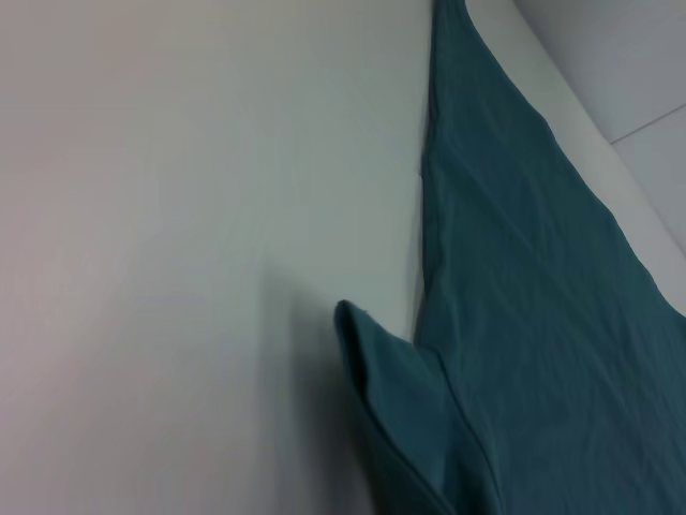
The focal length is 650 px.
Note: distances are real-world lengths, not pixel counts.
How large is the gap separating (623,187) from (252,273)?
78.8 cm

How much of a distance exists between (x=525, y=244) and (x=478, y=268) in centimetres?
9.8

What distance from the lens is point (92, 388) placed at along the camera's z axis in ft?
0.54

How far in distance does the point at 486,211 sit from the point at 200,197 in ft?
0.81

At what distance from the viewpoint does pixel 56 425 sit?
0.502 feet

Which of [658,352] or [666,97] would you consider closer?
[658,352]

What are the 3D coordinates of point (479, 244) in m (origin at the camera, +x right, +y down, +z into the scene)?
(0.087, -0.011, 0.395)

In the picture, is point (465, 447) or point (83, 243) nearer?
point (83, 243)

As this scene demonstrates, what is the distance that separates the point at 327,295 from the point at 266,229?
36mm

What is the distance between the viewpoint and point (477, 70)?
0.55 m

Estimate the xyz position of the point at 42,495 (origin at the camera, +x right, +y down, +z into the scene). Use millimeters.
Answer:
(-64, 51, 144)

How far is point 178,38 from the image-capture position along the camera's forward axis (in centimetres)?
25.6

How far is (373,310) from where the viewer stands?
0.28m

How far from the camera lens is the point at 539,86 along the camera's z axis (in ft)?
2.44

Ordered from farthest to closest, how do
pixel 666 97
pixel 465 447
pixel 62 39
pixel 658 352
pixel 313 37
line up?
pixel 666 97, pixel 658 352, pixel 313 37, pixel 465 447, pixel 62 39

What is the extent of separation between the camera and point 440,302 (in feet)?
1.06

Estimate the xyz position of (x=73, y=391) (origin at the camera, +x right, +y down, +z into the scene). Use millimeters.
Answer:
(-64, 31, 160)

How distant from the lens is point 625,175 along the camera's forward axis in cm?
94.8

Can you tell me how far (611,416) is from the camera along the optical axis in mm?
439

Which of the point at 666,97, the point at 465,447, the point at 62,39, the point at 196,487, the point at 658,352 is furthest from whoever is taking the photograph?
the point at 666,97

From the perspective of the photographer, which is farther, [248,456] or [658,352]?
[658,352]

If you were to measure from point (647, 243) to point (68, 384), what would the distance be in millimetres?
850

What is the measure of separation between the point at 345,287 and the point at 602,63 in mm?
753
